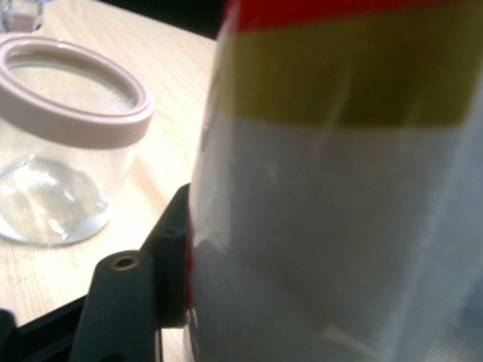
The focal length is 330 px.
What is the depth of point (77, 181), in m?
0.172
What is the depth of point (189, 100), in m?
0.434
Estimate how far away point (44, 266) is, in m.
0.180
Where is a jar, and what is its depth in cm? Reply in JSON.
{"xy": [62, 104], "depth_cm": 14.0}
